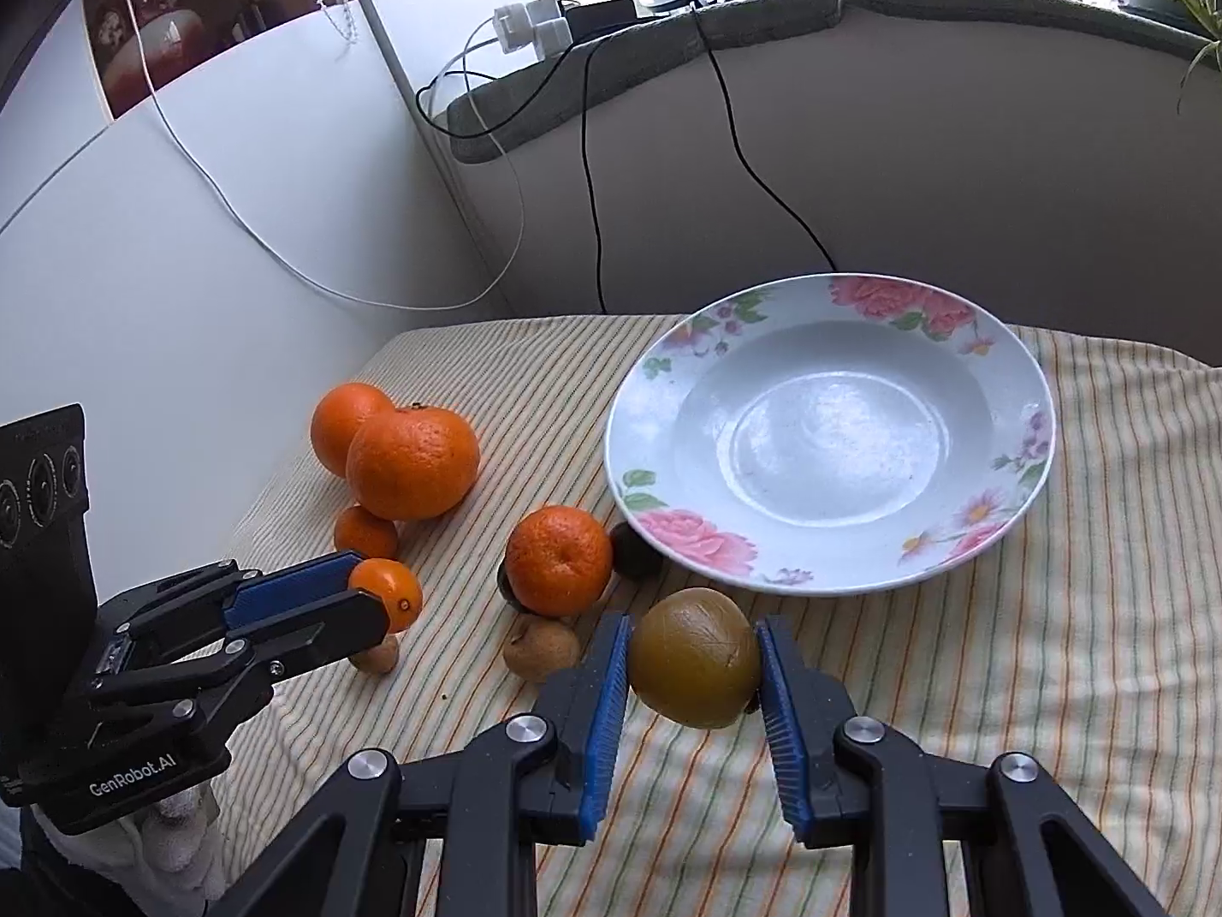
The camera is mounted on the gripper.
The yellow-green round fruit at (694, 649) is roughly 2.9 centimeters across.
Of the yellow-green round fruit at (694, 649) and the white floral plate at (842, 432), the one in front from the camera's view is the yellow-green round fruit.
